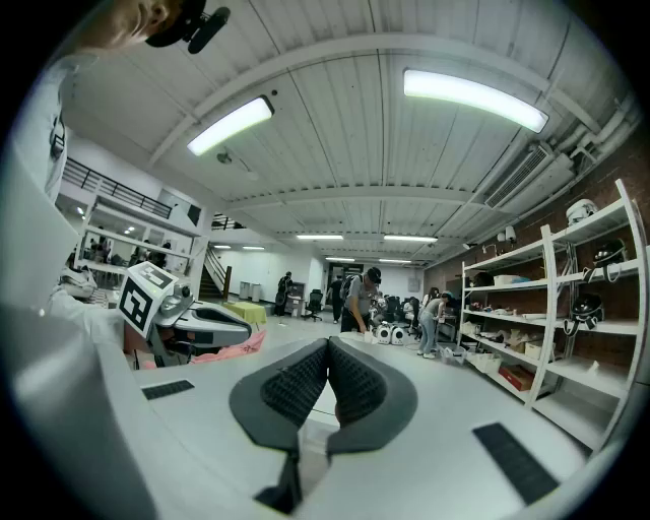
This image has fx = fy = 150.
depth of point column 350, row 119 = 4.2 feet
point column 430, row 318 observed depth = 8.9 feet
point column 324, row 265 range from camera = 18.7 feet
nearer of point column 279, row 215 and point column 438, row 348 = point column 438, row 348
point column 466, row 289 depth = 8.1 feet
